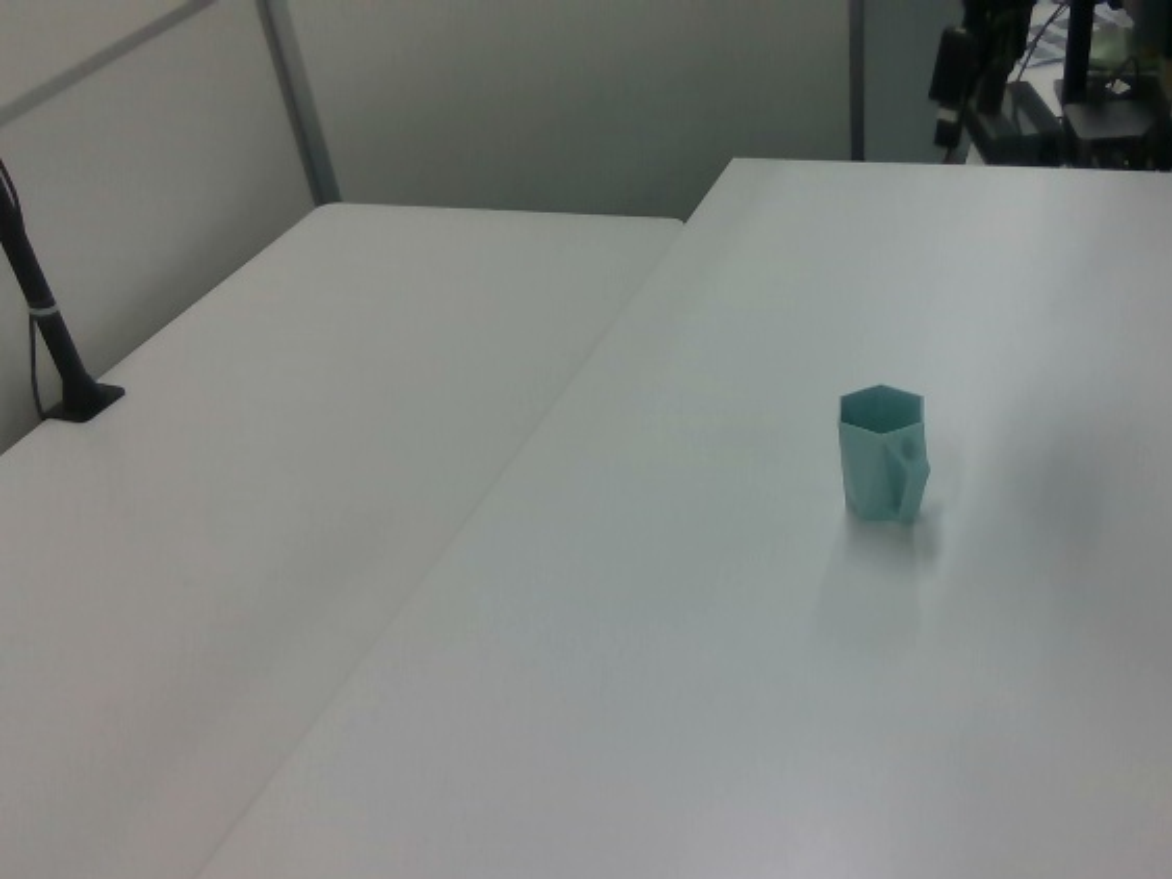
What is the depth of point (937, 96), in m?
1.05
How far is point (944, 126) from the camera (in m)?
1.08
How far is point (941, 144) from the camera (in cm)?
109.5
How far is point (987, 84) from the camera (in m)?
1.14
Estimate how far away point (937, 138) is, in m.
1.09
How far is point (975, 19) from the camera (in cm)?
103.5
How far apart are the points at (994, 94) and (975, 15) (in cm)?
12.1
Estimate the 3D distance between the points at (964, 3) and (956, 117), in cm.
9.0
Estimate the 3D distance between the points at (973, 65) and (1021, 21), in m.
0.09
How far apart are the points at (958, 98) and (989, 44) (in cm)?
5.6
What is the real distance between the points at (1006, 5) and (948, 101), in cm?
8.5
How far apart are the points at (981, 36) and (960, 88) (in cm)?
4.6
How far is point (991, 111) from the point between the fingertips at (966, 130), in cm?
4.4
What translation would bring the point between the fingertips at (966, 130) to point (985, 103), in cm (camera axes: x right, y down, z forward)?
2.3, -3.1, 2.4
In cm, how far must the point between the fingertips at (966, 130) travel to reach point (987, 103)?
4.5
